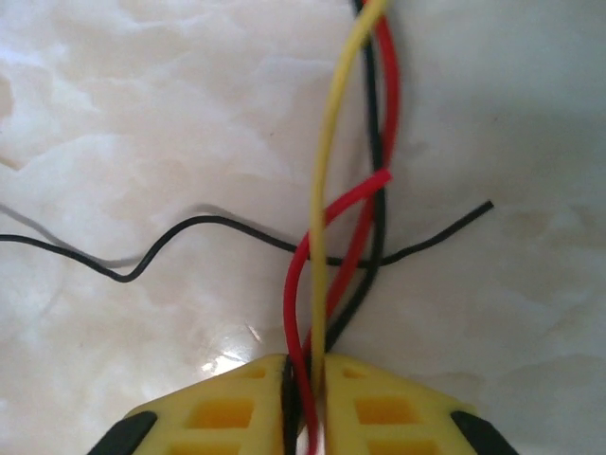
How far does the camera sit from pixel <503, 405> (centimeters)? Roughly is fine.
9
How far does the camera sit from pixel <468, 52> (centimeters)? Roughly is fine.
8
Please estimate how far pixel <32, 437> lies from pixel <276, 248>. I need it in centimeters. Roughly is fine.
10
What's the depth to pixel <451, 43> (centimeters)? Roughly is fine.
8
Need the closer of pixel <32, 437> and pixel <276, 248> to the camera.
pixel <276, 248>
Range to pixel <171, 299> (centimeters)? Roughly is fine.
10
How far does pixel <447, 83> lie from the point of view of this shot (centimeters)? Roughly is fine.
8
